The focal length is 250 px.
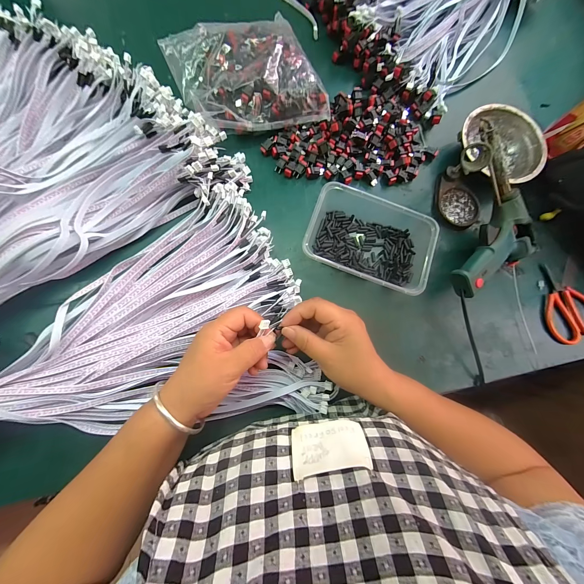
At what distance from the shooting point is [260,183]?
363 millimetres

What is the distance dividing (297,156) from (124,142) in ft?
0.74

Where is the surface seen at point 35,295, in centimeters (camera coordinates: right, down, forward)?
(-31.3, 0.5, 30.7)

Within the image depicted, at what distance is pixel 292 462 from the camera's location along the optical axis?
18.9 cm

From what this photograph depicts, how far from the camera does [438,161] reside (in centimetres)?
39.3

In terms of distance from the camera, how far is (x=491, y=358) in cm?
34.1

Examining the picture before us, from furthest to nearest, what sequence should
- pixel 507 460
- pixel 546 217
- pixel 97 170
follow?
1. pixel 546 217
2. pixel 97 170
3. pixel 507 460

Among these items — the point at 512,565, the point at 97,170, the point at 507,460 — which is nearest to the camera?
the point at 512,565

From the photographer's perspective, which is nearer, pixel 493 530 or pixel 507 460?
pixel 493 530

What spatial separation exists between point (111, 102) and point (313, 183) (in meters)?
0.28

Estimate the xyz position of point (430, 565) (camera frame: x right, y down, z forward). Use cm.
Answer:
(7.4, 14.5, 13.4)

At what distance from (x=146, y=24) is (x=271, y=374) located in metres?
0.56

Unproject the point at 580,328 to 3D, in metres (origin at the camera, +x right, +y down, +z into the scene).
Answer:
(0.394, 0.050, 0.344)

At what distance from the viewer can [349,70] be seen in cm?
41.0

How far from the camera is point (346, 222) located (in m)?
0.36

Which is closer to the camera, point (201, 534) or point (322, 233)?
point (201, 534)

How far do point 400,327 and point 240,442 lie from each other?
24.7 centimetres

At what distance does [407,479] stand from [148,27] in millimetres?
658

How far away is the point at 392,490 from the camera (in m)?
0.17

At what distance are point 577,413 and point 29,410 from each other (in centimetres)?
99.1

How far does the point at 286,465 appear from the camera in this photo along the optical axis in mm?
188

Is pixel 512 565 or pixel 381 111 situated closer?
pixel 512 565

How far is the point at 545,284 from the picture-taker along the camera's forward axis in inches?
14.31
